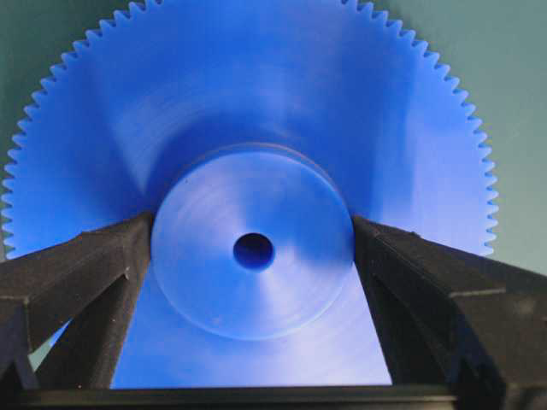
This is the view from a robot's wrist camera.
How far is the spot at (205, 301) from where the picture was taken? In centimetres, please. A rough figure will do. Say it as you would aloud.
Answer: Sixteen centimetres.
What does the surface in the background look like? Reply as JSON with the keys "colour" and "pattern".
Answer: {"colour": "grey-green", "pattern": "plain"}
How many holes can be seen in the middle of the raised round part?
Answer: There is one hole in the middle of it.
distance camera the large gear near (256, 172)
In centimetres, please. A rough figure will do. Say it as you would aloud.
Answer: Fifteen centimetres.
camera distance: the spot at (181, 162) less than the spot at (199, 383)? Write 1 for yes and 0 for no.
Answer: 1
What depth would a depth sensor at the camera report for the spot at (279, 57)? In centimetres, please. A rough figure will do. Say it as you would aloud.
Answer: Fifteen centimetres.
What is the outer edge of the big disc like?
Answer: It is lined with many small, evenly spaced teeth.
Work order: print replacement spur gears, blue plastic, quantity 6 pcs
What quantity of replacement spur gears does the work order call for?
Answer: The work order calls for 6 pcs.
